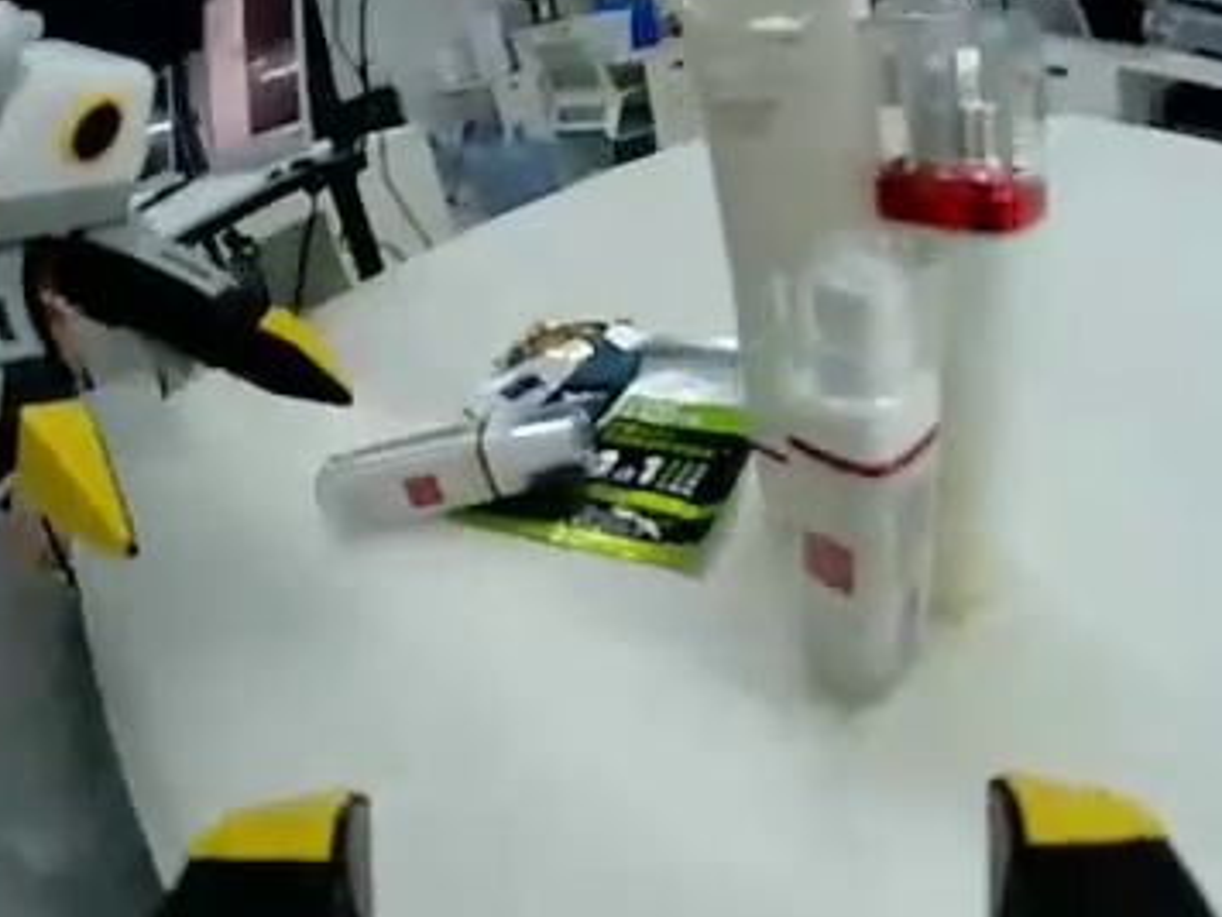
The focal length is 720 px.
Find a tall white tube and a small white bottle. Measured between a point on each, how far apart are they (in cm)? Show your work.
Tall white tube: at (777, 46), depth ≈ 15.5 cm
Small white bottle: at (863, 406), depth ≈ 13.9 cm
Gap across the image ≈ 9.3 cm
Depth gap = 15.5 - 13.9 = 1.6 cm
Total distance = sqrt(gap across the image^2 + depth gap^2) = sqrt(9.3^2 + 1.6^2) = 9.4 cm
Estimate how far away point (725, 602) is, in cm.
22.9
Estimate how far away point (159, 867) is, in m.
0.16
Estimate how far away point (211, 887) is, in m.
0.07
